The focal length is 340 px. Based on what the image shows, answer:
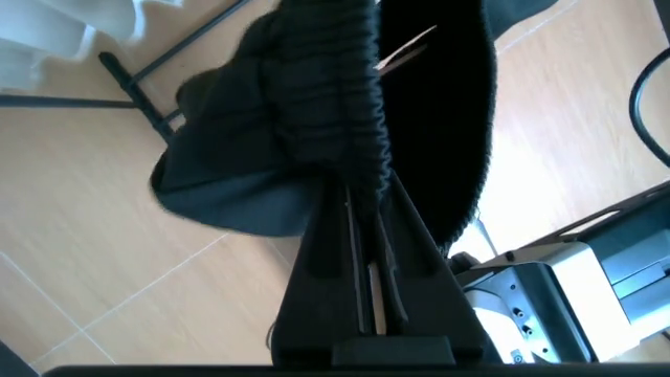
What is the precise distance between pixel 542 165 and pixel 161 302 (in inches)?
61.46

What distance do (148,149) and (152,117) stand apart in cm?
12.3

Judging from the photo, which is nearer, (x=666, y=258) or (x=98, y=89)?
(x=666, y=258)

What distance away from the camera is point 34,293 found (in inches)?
50.70

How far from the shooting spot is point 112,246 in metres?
1.280

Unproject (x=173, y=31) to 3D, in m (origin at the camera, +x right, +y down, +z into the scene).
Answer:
(-0.536, -0.531, 1.154)

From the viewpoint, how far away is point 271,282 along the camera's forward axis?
1323 mm

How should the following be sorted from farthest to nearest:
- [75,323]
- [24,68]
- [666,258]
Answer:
[75,323]
[24,68]
[666,258]

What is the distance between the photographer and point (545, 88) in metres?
1.268

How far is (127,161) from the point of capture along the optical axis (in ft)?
4.059

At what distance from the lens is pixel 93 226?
126.8 cm

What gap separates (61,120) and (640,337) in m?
1.596

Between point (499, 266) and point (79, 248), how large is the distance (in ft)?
4.738

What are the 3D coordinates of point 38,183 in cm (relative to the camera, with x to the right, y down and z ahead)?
(-106.9, -1.7, 123.9)

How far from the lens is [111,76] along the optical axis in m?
1.166

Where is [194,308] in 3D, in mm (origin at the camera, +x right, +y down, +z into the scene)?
(-531, 465, 1319)

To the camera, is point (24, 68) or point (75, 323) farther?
point (75, 323)

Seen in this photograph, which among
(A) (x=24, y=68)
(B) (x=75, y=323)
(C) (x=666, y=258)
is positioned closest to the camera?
(C) (x=666, y=258)

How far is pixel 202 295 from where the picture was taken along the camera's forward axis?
131.5cm

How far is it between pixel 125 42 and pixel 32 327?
112.9cm

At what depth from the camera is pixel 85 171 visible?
4.060 ft

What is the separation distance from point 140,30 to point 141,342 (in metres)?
1.156
